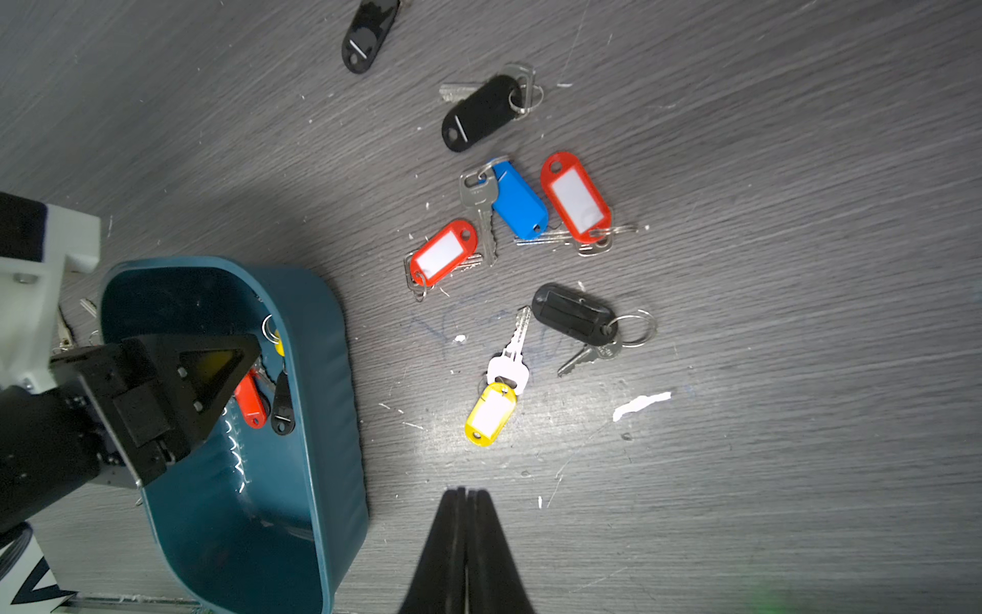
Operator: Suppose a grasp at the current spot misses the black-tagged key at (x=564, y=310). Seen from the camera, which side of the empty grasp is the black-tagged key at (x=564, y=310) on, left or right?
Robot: right
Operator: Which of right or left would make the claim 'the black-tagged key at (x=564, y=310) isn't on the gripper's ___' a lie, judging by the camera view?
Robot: right
